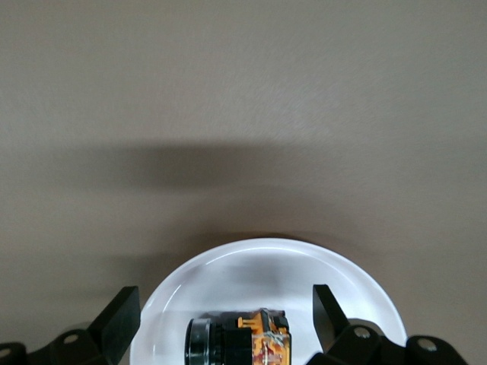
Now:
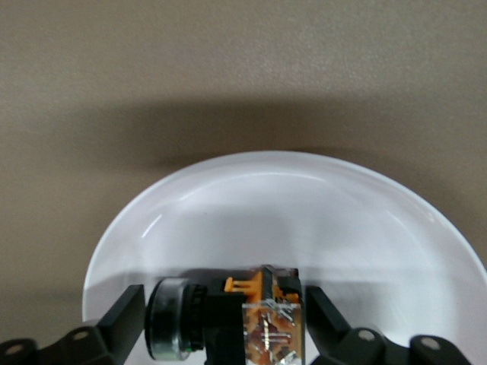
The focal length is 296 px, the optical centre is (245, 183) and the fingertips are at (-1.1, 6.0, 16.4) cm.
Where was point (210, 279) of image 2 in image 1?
[226, 318]
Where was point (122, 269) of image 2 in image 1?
[159, 312]
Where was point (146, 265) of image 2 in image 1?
[177, 308]
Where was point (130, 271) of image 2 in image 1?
[165, 312]
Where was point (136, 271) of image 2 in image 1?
[170, 313]
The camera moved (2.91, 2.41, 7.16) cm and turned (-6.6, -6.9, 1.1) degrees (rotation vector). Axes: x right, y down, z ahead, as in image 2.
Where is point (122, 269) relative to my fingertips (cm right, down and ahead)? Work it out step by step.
Match in image 1: (159, 312)
Lens distortion: small
Without the rotation = (159, 312) rotated by (6.6, 6.9, -1.1) degrees = (201, 272)
Disparity in x = 201 - 122 = 79 px
Pixels from centre = 201 - 245 = -44 px
Depth = (focal length * move right - pixels from centre * move ahead) / disparity = (296 * 2.91 - (-44) * 7.16) / 79 = (861.36 - (-315.04)) / 79 = 1176.4 / 79 = 14.9 cm
Right of the camera = (x - centre x) * depth / focal length = (122 - 245) * 14.9 / 296 = -6.2 cm
Down from the camera = (y - centre y) * depth / focal length = (269 - 183) * 14.9 / 296 = 4.3 cm
From the fingertips = (right, down, depth) - fingertips = (-6.2, 4.3, 14.9) - (-1.1, 6.0, 16.4) = (-5.1, -1.7, -1.5) cm
Between the fingers? no
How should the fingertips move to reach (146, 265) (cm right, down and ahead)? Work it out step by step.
Match in image 1: (177, 308)
Lens distortion: small
Without the rotation = (177, 308) rotated by (6.6, 6.9, -1.1) degrees = (218, 268)
Disparity in x = 218 - 146 = 72 px
Pixels from centre = 218 - 245 = -27 px
Depth = (focal length * move right - pixels from centre * move ahead) / disparity = (296 * 2.91 - (-27) * 7.16) / 72 = (861.36 - (-193.32)) / 72 = 1054.68 / 72 = 14.6 cm
Right of the camera = (x - centre x) * depth / focal length = (146 - 245) * 14.6 / 296 = -4.9 cm
Down from the camera = (y - centre y) * depth / focal length = (265 - 183) * 14.6 / 296 = 4.0 cm
From the fingertips = (right, down, depth) - fingertips = (-4.9, 4.0, 14.6) - (-1.1, 6.0, 16.4) = (-3.8, -2.0, -1.8) cm
Between the fingers? no
